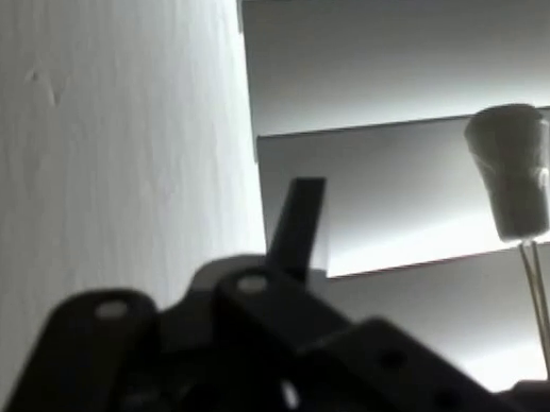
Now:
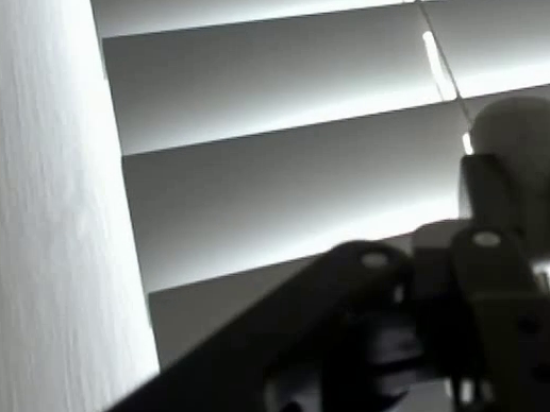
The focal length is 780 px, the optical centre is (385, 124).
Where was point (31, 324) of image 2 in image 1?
out of view
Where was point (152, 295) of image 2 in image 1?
out of view
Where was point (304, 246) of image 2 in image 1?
out of view
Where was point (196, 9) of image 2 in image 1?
out of view
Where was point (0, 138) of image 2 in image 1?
out of view
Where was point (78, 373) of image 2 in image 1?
out of view
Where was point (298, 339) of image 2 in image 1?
on the gripper
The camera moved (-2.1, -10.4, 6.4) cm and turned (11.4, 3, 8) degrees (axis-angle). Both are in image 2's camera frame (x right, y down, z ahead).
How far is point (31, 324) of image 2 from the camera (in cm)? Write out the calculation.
Match in image 1: out of view, so can't triangulate
Estimated depth ≈ 24.2 cm
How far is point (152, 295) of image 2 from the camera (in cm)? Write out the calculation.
Match in image 1: out of view, so can't triangulate
Estimated depth ≈ 21.5 cm
